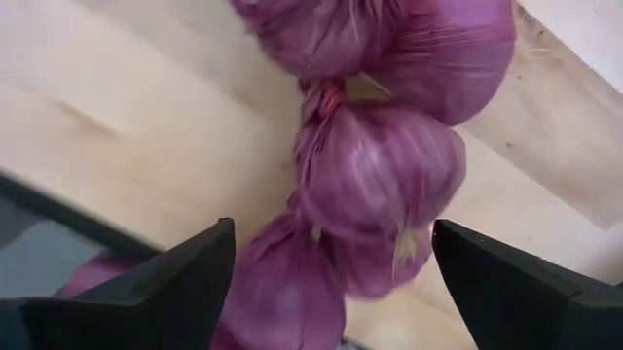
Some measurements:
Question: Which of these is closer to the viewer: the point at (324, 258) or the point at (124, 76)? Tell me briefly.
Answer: The point at (324, 258) is in front.

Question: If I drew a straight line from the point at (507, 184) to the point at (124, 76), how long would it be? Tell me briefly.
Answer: About 18.3 centimetres.

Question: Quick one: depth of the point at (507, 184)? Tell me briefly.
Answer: 15.0 centimetres, roughly.

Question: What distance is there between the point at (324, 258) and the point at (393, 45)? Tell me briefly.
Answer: 7.3 centimetres or so.

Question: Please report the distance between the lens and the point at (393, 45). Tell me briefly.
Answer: Close to 9.1 centimetres.

